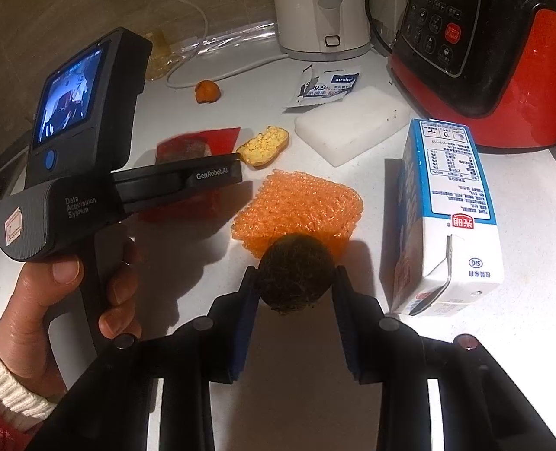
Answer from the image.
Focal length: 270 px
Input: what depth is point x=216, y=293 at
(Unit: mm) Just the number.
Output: 175
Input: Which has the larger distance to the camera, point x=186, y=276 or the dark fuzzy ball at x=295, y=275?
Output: point x=186, y=276
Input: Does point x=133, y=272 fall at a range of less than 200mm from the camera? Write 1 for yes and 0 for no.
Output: 1
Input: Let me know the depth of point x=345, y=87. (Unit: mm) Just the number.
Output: 273
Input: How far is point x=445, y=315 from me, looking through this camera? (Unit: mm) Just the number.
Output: 128
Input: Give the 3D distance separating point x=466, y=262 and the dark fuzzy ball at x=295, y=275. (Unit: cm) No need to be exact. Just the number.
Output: 7
